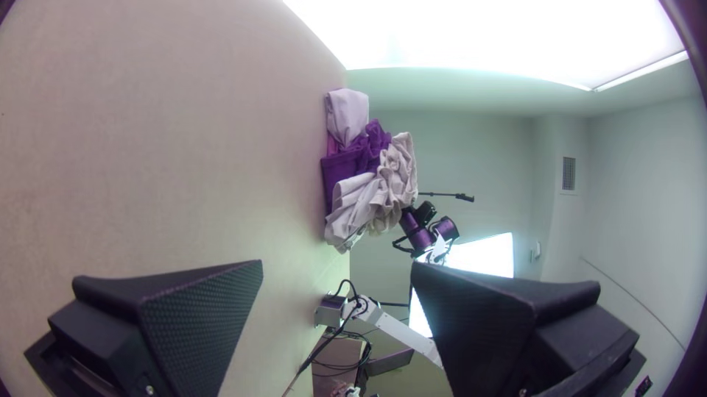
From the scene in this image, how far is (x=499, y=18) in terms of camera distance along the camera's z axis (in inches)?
18.72

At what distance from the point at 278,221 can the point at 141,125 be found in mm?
269

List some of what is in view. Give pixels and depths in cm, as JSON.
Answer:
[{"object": "beige cloth", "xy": [395, 179], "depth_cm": 54.5}]

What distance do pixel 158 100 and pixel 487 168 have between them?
215.5 centimetres

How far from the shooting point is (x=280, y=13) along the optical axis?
347mm

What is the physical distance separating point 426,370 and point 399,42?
2270 mm

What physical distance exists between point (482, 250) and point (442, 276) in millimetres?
1427

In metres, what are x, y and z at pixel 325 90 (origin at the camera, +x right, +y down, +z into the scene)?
(-0.024, -0.280, 0.581)

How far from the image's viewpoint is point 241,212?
316 mm

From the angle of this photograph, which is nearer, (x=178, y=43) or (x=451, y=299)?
(x=451, y=299)

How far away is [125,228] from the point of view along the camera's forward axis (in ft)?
0.51

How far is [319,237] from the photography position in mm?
587

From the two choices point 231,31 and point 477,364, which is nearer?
point 477,364

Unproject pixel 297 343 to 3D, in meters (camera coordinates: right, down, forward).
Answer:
(-0.081, 0.296, 0.474)

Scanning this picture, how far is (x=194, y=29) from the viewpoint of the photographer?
0.20 meters

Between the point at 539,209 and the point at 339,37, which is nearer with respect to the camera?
the point at 339,37

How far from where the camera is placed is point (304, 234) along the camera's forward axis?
1.665 ft

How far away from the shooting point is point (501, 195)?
70.43 inches
